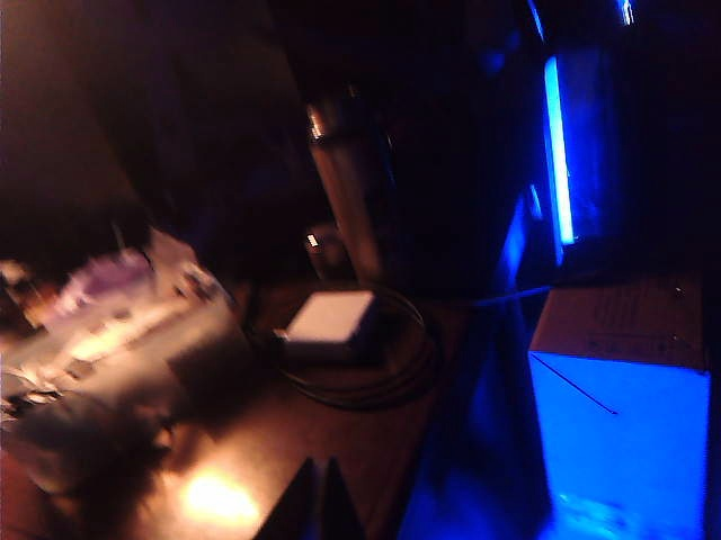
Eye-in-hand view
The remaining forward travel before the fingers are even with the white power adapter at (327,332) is 32.6 centimetres.
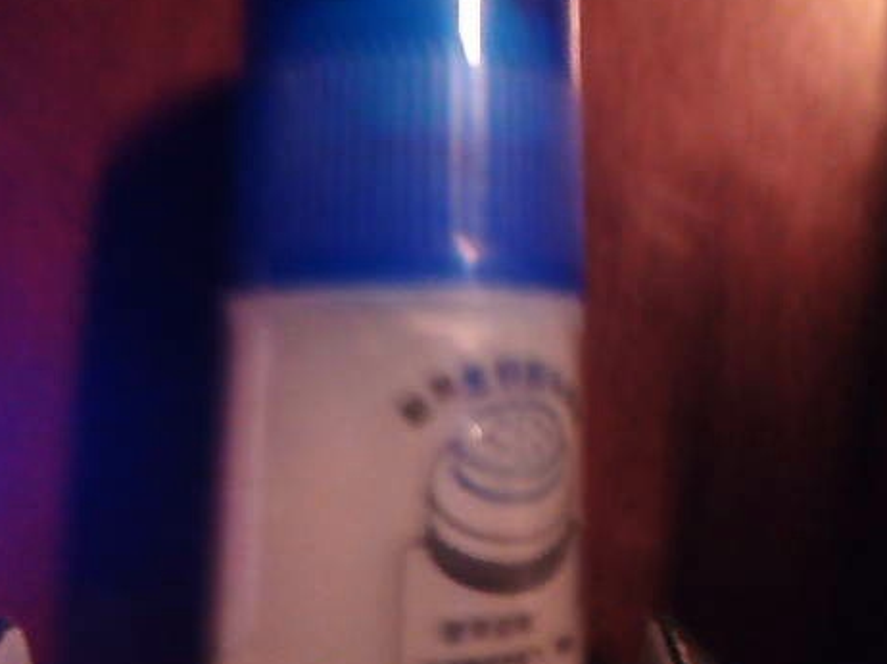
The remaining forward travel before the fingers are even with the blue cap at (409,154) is 1.9 centimetres.
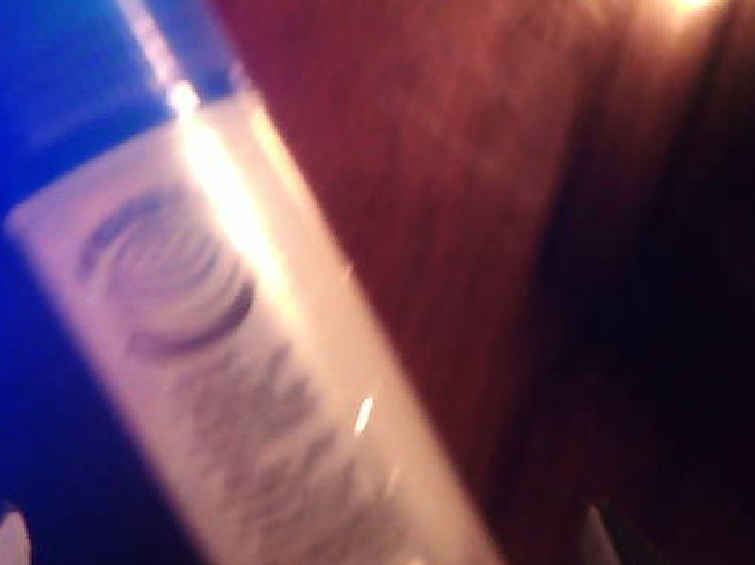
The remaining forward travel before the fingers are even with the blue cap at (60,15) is 2.7 centimetres.
